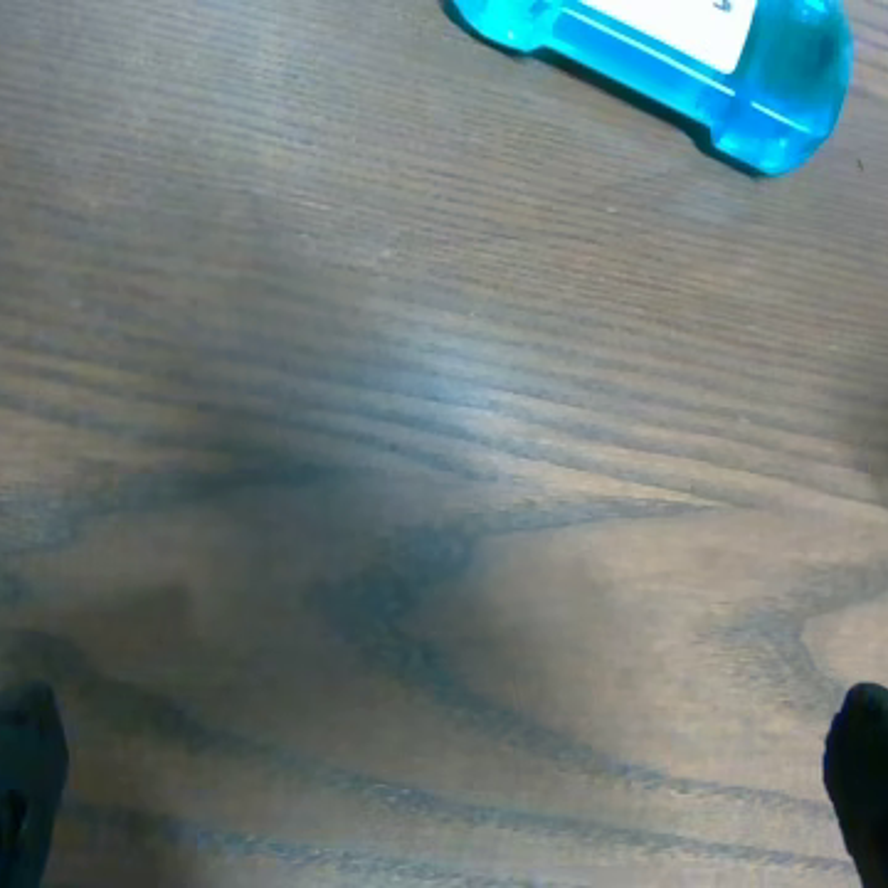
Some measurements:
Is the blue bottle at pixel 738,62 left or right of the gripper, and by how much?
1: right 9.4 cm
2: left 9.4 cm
1: right 9.4 cm
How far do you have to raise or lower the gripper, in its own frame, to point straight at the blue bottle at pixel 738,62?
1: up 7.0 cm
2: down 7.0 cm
1: up 7.0 cm
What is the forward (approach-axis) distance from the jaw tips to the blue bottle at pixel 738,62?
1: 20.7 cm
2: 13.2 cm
1: 20.7 cm
